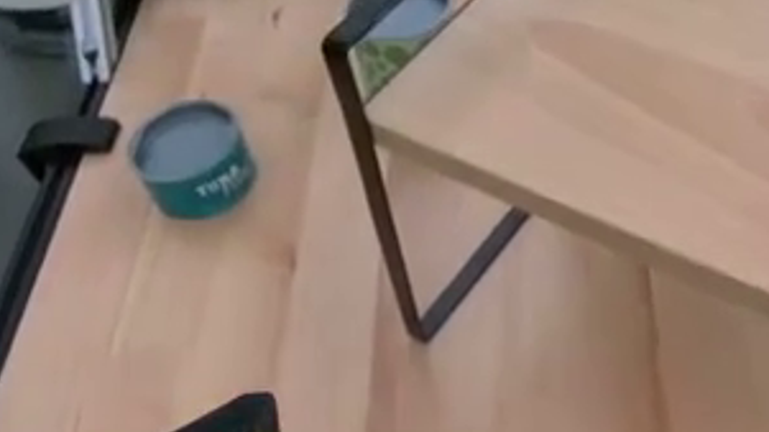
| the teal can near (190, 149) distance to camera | 18.1 inches |
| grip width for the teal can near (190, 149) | 2.3 inches |
